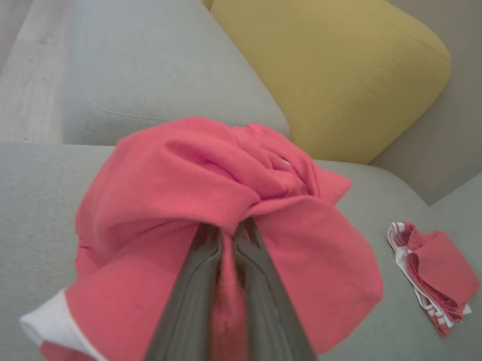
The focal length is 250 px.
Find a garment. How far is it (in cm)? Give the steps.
Pixel: (433, 263)
Opposite edges: (404, 222), (464, 315)
Size in pixels = sqrt((464 - 404)^2 + (315 - 222)^2) = 111 px
True size: about 17.1 cm
Depth = focal length * true size / size in pixels = 250 * 17.1 / 111 = 38.5 cm
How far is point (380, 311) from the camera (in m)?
0.34
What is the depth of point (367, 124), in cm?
65.5
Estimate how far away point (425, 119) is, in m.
0.73
